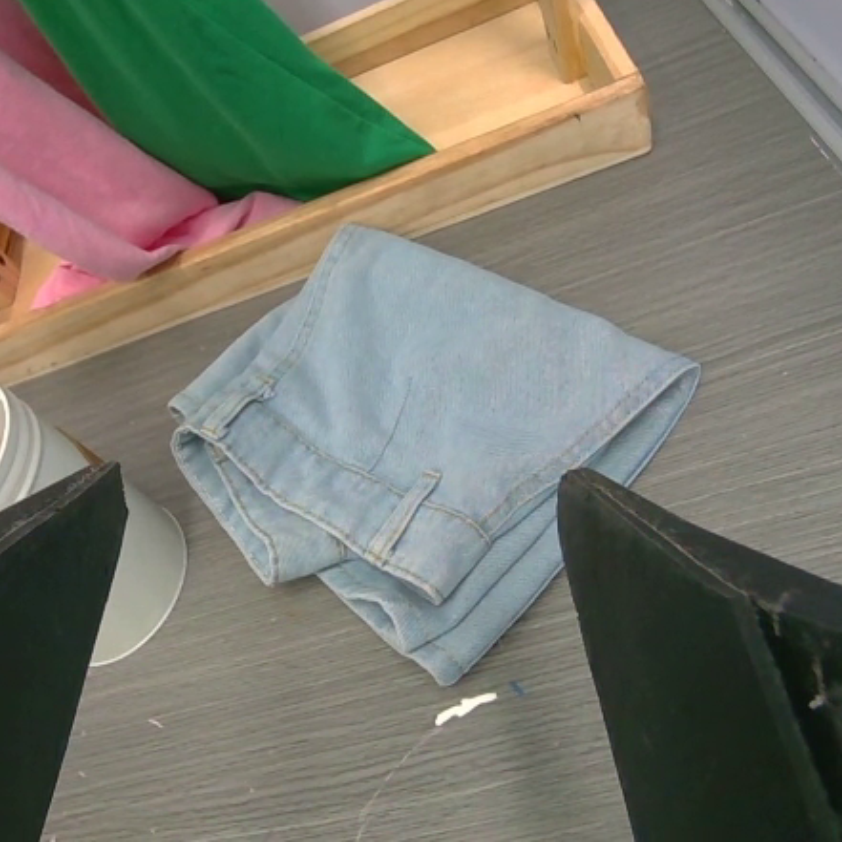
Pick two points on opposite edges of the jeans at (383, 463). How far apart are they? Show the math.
Real size ~ 21.3 cm
Opposite edges: (289, 579), (525, 289)
Apparent size = sqrt((525 - 289)**2 + (579 - 289)**2) = 374 px
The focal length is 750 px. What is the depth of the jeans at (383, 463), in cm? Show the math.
Depth = focal length * real size / apparent size = 750 * 21.3 / 374 = 42.7 cm
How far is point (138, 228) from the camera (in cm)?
53.3
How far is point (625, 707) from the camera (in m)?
0.11
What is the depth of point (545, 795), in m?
0.32
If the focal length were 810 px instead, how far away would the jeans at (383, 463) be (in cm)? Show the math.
Depth = focal length * real size / apparent size = 810 * 21.3 / 374 = 46.1 cm
